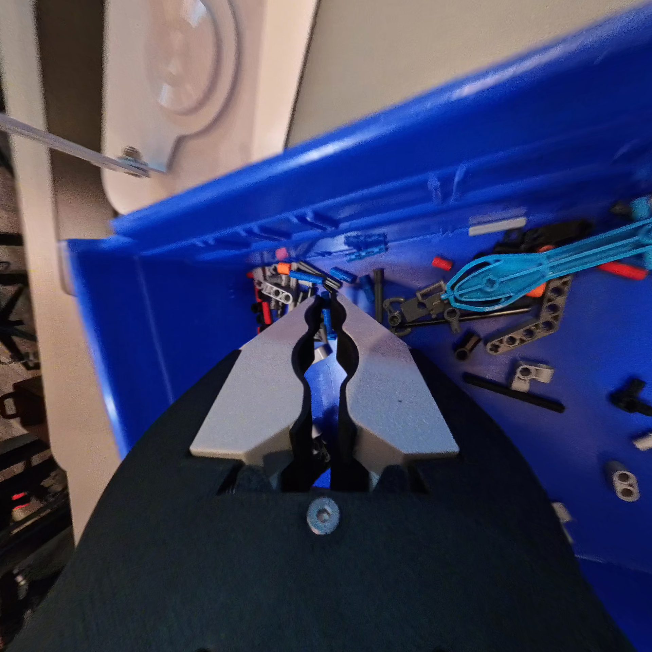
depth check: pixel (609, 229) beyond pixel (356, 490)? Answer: No.
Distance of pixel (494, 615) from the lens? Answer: 0.039 meters.
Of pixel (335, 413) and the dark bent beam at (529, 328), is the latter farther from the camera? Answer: No.
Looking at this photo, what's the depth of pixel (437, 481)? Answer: 0.058 meters.
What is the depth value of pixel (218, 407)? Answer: 0.074 meters.
